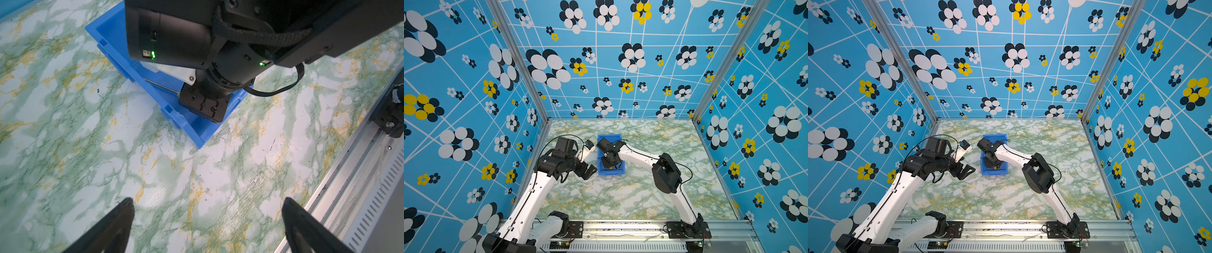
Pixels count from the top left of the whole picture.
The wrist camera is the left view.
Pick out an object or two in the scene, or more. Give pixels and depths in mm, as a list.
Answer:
- table (207,201): 304 mm
- bin (111,33): 247 mm

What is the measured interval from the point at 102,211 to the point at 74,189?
0.062 m

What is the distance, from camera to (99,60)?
0.327 meters

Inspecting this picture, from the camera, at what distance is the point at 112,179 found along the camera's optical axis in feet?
0.958

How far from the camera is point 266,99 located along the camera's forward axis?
353mm

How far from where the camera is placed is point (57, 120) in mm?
298

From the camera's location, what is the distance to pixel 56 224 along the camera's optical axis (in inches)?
10.65

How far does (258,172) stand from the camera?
323 mm

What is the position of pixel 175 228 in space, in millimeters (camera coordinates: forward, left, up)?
(290, 50, -176)

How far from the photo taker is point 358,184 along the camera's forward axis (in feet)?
1.115

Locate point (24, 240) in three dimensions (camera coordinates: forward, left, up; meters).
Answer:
(0.262, 0.296, -0.177)

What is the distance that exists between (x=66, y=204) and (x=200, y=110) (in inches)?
11.50

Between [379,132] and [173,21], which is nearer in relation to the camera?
[173,21]

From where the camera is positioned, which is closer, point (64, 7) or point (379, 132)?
point (64, 7)

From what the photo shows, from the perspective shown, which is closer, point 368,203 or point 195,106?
point 195,106

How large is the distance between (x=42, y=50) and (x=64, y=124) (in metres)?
0.163

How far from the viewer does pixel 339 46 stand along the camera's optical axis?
0.090m

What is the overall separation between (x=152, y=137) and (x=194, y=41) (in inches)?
9.43
